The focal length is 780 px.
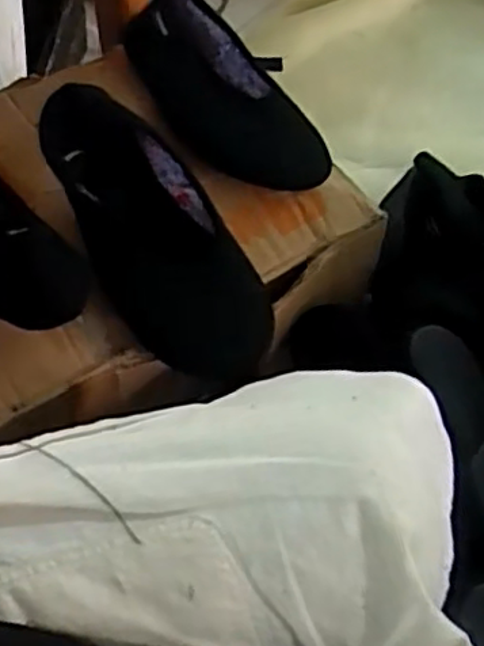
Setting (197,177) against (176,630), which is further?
(197,177)

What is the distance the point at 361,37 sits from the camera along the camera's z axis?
1.175m

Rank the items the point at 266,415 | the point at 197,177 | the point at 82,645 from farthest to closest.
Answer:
the point at 197,177
the point at 266,415
the point at 82,645

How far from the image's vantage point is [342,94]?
3.743ft

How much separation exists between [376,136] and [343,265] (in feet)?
1.693

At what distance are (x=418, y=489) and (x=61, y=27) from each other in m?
0.854

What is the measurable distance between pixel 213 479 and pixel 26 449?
9.4 cm

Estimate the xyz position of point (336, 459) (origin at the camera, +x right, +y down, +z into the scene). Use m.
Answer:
(0.042, 0.060, 0.378)

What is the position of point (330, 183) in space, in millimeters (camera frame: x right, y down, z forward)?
(74, -118, 665)

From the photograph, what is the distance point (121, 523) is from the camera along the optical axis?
35.5cm

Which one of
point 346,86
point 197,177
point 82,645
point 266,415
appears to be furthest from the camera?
point 346,86

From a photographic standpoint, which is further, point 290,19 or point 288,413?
point 290,19

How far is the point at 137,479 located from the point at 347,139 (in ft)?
2.754

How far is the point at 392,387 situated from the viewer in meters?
0.426

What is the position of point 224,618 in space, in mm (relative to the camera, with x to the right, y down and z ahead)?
(-9, 122, 355)

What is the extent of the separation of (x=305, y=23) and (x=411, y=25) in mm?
159

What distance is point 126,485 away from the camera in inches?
14.34

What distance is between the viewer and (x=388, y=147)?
3.644 ft

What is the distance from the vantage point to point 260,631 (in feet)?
1.198

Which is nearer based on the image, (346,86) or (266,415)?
(266,415)

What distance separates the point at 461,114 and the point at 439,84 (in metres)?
0.063

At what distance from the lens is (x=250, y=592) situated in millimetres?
359

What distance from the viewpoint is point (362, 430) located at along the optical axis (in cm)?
39.5
